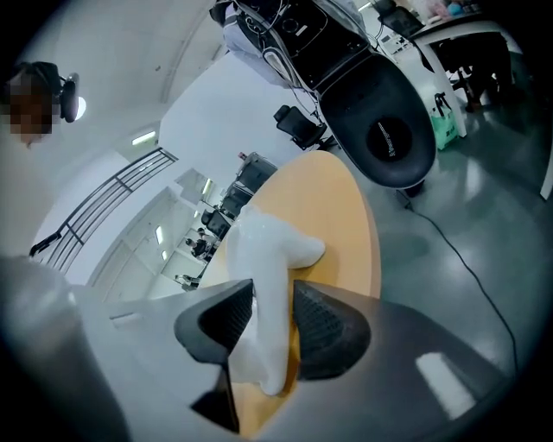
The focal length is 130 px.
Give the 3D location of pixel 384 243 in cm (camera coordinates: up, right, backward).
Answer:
(-13.9, 61.1, -61.0)

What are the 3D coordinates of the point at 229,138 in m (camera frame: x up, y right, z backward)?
(1.524, -0.889, -2.178)

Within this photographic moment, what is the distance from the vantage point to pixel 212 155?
248.3cm

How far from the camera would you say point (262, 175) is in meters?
1.950

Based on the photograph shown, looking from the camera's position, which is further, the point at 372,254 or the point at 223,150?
the point at 223,150

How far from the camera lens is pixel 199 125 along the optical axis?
2047 mm

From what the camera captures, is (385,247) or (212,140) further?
(212,140)

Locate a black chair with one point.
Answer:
(388, 130)

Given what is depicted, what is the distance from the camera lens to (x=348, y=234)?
10.3 cm

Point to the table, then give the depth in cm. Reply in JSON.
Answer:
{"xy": [336, 207], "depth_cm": 13.3}

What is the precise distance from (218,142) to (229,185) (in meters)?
0.982

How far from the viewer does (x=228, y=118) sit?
1.926 meters

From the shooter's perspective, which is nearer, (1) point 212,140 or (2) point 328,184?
(2) point 328,184

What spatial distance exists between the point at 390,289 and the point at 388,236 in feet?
0.959

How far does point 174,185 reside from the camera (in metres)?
2.323

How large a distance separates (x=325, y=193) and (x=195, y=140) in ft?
10.495

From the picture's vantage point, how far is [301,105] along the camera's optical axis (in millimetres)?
1627

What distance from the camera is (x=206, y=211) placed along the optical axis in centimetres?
187.1

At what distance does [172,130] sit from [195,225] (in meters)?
4.946
